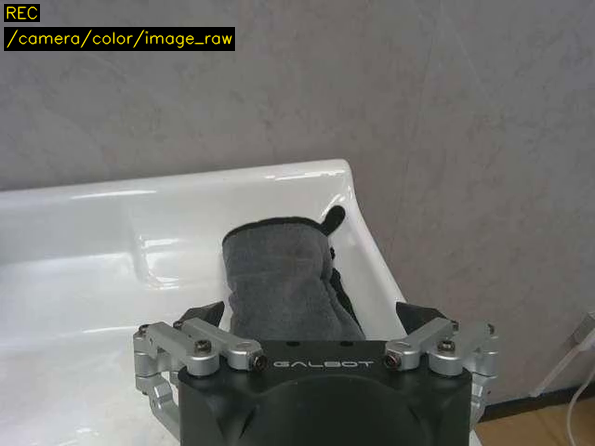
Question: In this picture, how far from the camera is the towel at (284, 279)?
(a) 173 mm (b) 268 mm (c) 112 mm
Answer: (b)

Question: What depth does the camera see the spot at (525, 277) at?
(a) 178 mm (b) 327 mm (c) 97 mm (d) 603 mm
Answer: (d)

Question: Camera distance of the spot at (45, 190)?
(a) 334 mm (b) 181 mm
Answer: (a)

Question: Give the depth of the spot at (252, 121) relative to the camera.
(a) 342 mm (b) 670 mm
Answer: (a)

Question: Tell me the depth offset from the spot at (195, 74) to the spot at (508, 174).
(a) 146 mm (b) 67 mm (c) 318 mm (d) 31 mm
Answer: (a)

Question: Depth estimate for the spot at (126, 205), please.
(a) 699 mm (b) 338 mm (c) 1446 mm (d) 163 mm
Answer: (b)

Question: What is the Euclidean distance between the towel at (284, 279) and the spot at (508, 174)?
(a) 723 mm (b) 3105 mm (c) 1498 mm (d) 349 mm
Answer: (d)

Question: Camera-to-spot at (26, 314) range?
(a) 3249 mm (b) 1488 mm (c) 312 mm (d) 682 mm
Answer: (c)

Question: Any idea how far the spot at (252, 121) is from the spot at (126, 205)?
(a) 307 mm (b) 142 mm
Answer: (b)

